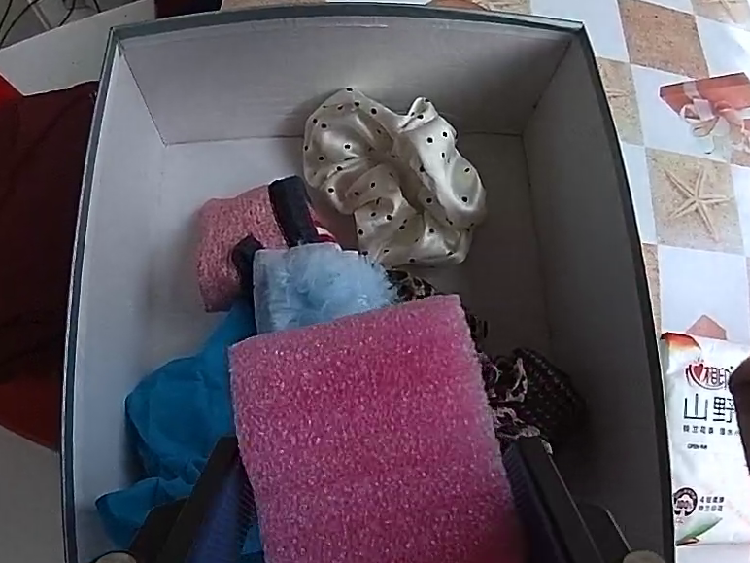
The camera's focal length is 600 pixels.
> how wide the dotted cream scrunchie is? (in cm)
6.5
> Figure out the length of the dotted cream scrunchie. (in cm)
10.2
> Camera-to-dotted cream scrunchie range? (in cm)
27.0
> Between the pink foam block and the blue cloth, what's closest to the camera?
pink foam block
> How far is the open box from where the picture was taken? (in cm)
24.4
